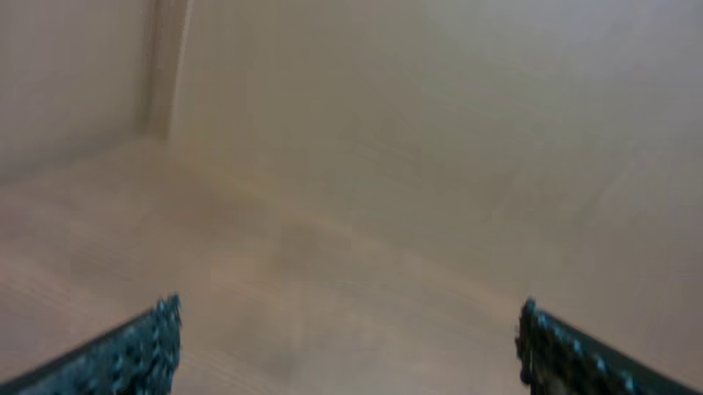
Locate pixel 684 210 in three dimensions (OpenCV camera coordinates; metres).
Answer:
(0.562, 0.020, 0.597)

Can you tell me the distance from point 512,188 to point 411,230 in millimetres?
210

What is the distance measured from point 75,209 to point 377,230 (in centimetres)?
51.2

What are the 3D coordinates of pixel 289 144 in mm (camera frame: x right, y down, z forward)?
(-128, -110, 727)

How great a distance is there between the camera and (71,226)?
49.5 centimetres

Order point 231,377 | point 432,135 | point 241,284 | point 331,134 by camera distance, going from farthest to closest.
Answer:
point 331,134 > point 432,135 > point 241,284 > point 231,377

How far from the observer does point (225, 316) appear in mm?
462

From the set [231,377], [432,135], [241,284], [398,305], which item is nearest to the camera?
[231,377]

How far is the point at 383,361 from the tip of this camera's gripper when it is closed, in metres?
0.436

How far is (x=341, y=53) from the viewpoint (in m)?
0.633

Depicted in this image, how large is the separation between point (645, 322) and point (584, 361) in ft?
2.772

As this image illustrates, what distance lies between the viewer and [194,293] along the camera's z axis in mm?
474

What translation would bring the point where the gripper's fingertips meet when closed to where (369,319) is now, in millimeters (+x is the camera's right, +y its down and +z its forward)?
(27, 150, 443)

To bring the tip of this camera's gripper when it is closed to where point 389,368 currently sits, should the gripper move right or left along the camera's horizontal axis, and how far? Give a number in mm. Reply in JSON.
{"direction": "right", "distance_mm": 51}

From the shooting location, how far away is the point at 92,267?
45.6 centimetres

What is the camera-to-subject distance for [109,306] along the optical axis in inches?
16.54

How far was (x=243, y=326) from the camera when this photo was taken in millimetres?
458

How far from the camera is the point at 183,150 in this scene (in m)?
0.742

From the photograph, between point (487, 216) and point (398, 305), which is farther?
point (487, 216)

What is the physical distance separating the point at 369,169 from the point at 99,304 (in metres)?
0.477

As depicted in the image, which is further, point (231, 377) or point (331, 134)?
point (331, 134)

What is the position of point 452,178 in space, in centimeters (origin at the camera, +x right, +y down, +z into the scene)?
(18.8, -3.8, 67.4)

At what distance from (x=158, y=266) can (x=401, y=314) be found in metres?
0.366

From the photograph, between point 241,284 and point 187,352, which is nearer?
point 187,352

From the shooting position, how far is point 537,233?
0.676 metres

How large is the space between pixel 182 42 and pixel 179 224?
1.239 ft

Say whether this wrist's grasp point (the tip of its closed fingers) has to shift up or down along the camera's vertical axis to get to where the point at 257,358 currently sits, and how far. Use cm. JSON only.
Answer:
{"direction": "down", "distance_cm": 16.0}
